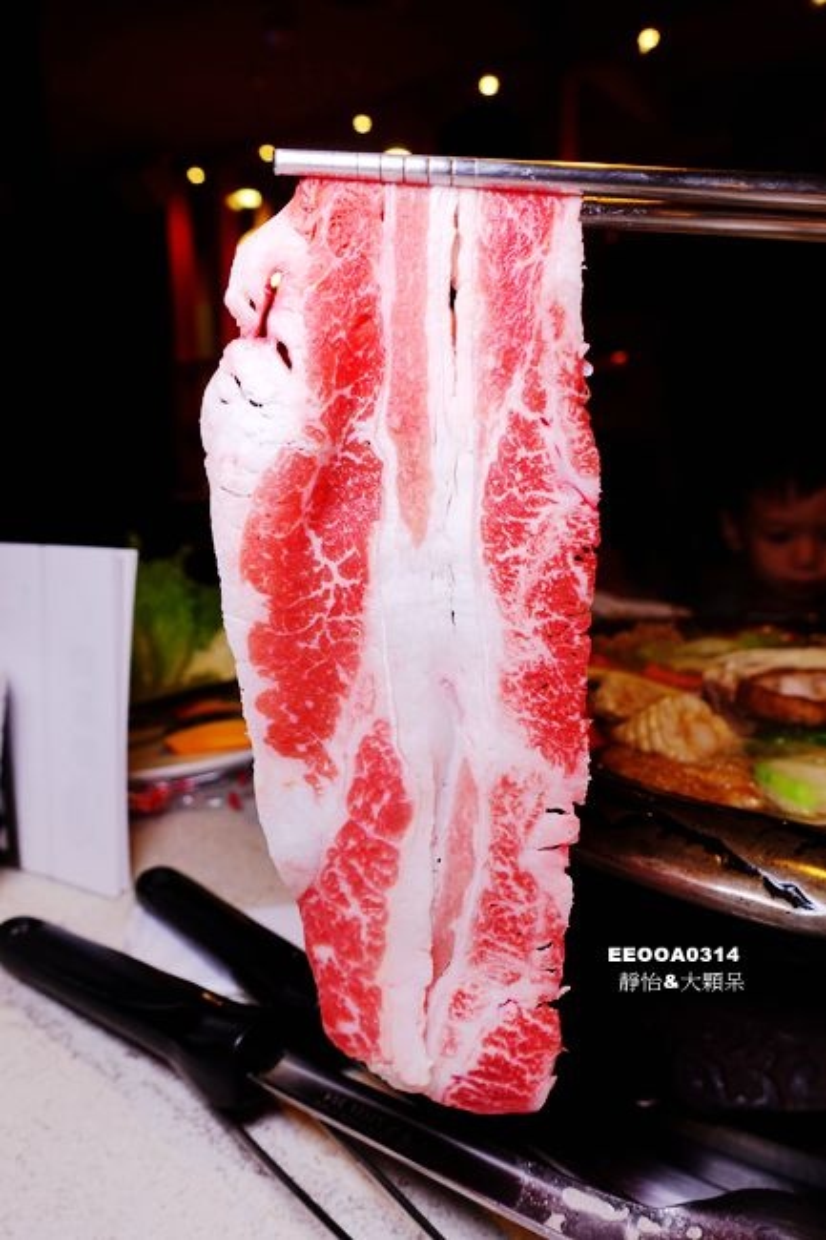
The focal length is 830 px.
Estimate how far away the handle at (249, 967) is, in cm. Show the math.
Edges: (140, 874), (338, 1054)
Physical size ≈ 11.3 cm
Size in pixels = √((338 - 140)² + (1054 - 874)²) = 268 px
Depth = focal length × physical size / size in pixels = 830 × 11.3 / 268 = 35.0 cm
